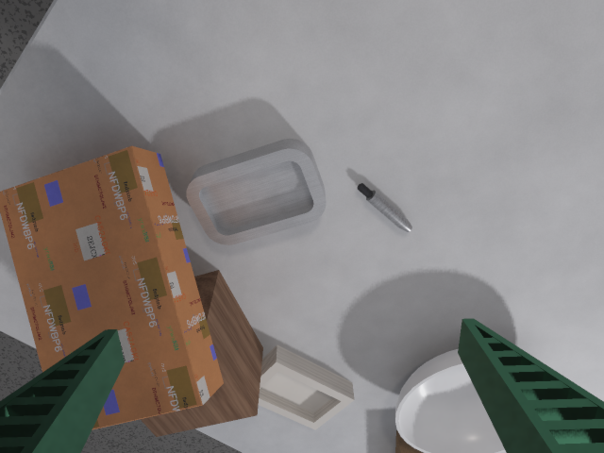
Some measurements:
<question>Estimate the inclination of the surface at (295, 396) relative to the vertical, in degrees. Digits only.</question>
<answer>90</answer>
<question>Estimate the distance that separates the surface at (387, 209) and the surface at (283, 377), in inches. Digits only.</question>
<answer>7.5</answer>
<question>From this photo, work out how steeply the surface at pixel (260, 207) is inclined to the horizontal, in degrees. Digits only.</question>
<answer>0</answer>
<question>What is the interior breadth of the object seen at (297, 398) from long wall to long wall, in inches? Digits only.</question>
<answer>1.6</answer>
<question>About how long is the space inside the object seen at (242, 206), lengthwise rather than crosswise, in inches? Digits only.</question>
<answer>2.7</answer>
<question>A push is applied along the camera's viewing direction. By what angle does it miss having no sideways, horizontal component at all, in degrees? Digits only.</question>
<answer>33</answer>
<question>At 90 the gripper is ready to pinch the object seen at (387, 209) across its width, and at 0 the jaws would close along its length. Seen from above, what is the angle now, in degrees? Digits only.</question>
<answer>44</answer>
